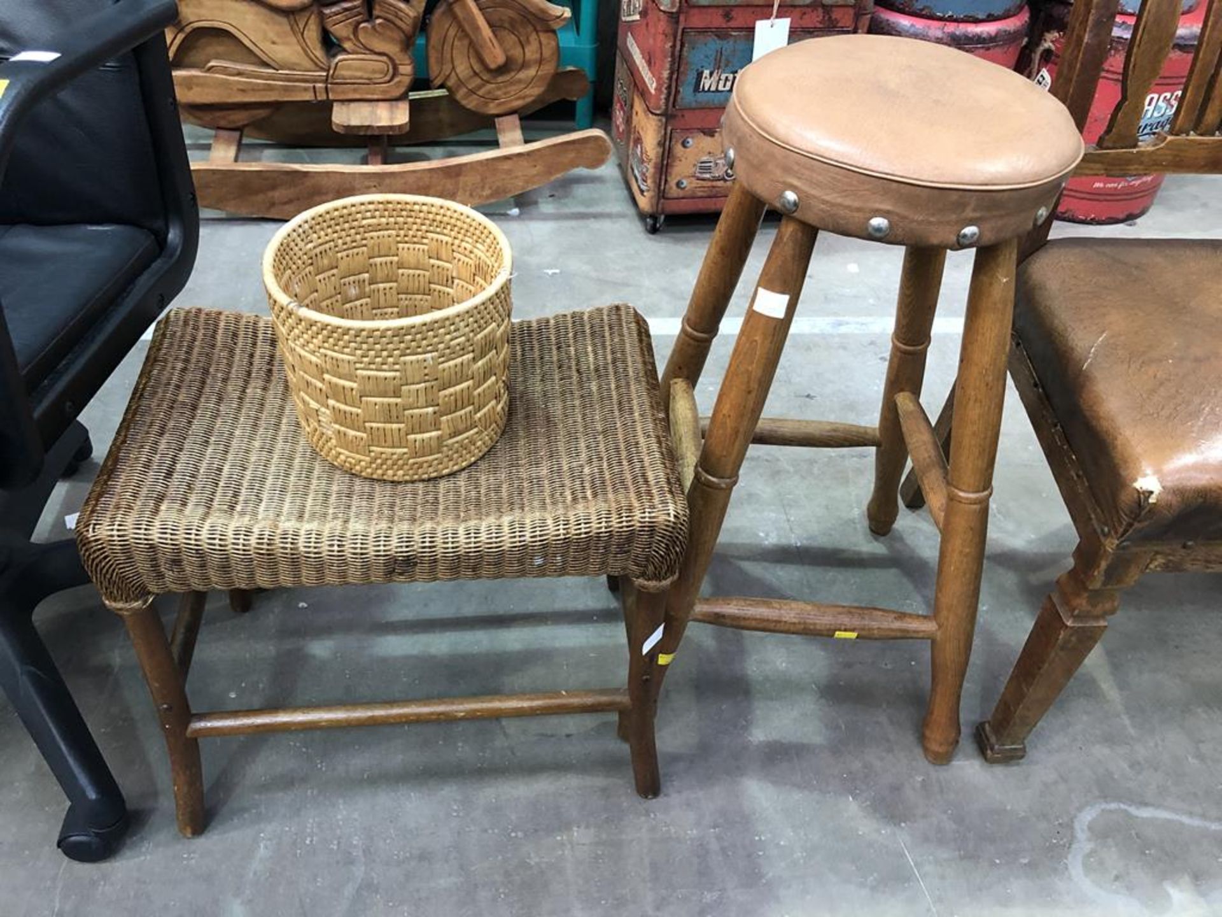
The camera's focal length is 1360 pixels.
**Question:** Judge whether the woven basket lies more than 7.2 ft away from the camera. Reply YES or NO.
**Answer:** NO

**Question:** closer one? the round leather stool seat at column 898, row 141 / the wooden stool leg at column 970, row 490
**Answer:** The round leather stool seat is closer.

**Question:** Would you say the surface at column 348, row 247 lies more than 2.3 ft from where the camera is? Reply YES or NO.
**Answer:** YES

